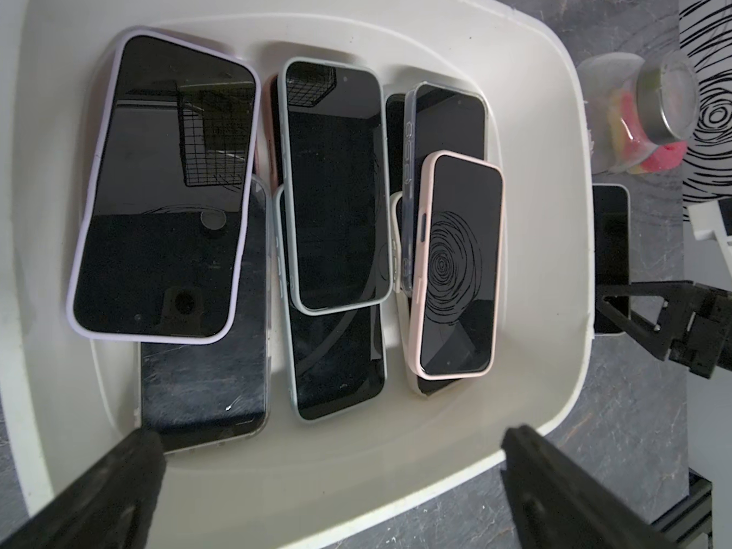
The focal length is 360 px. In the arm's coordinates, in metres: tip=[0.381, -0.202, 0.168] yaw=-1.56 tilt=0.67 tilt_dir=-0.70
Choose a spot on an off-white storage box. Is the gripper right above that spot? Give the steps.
Off-white storage box: pixel (4, 188)
Going straight down, the gripper lands at: (224, 333)
Offset right in the picture ≈ -0.087 m
Offset up in the picture ≈ 0.067 m
Picture right, in the arm's axes = (cos(yaw), sin(yaw)) = (cos(-1.56), sin(-1.56)) = (0.011, -1.000)
Picture up, in the arm's axes = (-sin(yaw), cos(yaw)) = (1.000, 0.011)
Move = offset right * picture right + offset up * picture up = -0.087 * (0.011, -1.000) + 0.067 * (1.000, 0.011) = (0.066, 0.088) m
Goal = tip + move = (0.381, -0.202) + (0.066, 0.088) = (0.447, -0.114) m
Length of the move = sqrt(0.066^2 + 0.088^2) = 0.110 m
Lined up (within 0.02 m)? 0.110 >= 0.02, so no
